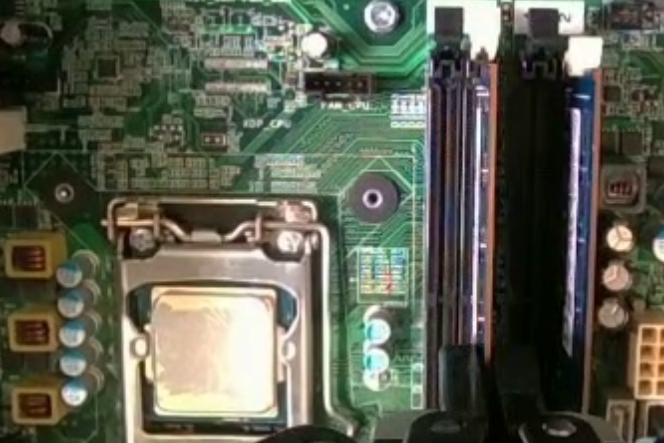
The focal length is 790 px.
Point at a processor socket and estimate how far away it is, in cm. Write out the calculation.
Pixel: (214, 336)
Opposite edges: (213, 288), (213, 418)
Span in pixels = 418 - 288 = 130 px
Physical span ~ 3.2 cm
Distance from the camera = focal length * physical span / span in pixels = 790 * 3.2 / 130 = 19.4 cm
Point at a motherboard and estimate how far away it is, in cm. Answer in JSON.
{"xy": [126, 232], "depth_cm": 18.9}
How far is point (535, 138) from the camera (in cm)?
17.6
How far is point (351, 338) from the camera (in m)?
0.19
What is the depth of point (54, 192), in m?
0.19
